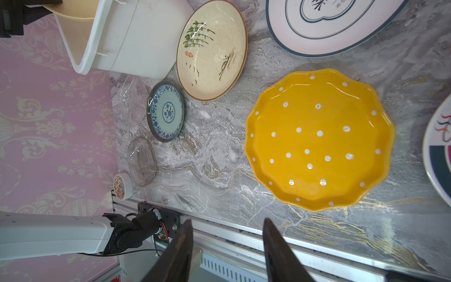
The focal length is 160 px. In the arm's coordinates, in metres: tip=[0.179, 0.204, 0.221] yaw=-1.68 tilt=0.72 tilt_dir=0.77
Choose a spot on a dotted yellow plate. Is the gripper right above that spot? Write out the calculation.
Dotted yellow plate: at (317, 139)
Where the gripper would land: (293, 166)
Gap right in the image: about 0.034 m
Gap up in the image: about 0.043 m
Image right, in the arm's axes = (cos(yaw), sin(yaw)) = (cos(-1.68), sin(-1.68)) = (-0.109, -0.994)
Image up, in the arm's axes = (-sin(yaw), cos(yaw)) = (0.994, -0.109)
Move = gap right * image right + gap up * image up = 0.034 * (-0.109, -0.994) + 0.043 * (0.994, -0.109) = (0.039, -0.038) m
New position = tip + move = (0.179, 0.204) + (0.039, -0.038) = (0.218, 0.166) m
Distance to move = sqrt(0.039^2 + (-0.038)^2) = 0.054 m
Lined up (within 0.02 m)? 0.054 >= 0.02, so no
